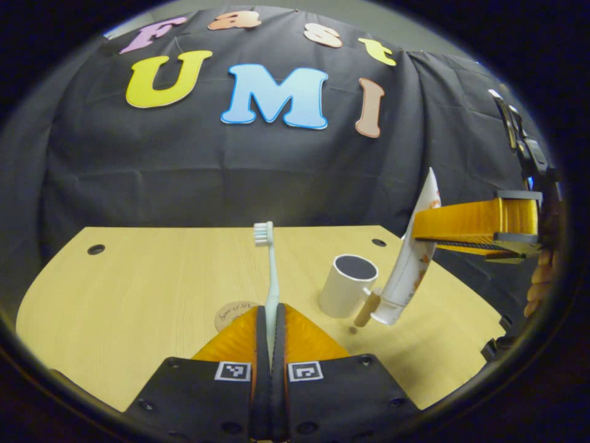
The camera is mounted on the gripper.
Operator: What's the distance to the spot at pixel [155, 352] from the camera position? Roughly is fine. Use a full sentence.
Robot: The camera sees the spot at pixel [155, 352] at a depth of 17cm.
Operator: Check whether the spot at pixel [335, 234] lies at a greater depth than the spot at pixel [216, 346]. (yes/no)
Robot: yes
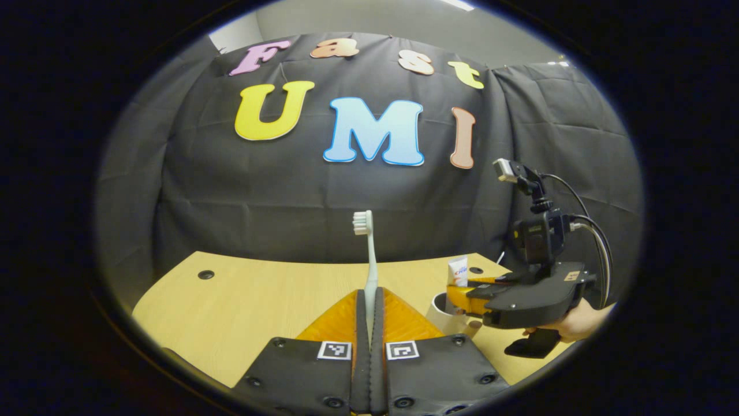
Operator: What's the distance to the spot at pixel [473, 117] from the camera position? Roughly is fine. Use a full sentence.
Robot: The camera sees the spot at pixel [473, 117] at a depth of 74cm.
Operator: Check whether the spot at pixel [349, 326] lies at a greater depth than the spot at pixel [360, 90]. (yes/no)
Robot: no
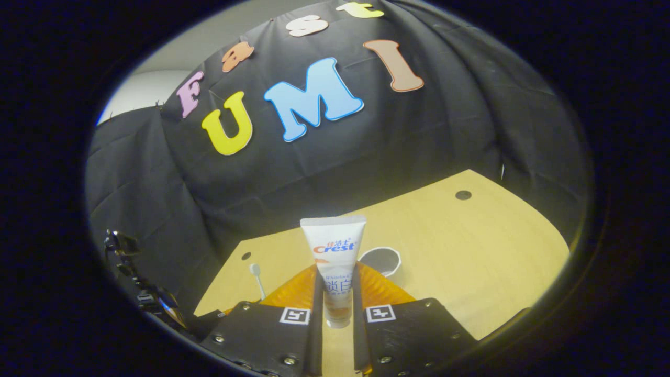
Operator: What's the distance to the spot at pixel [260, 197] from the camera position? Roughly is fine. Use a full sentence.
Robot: The camera sees the spot at pixel [260, 197] at a depth of 77cm.
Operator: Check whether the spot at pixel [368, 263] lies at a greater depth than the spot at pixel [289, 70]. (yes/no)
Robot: no
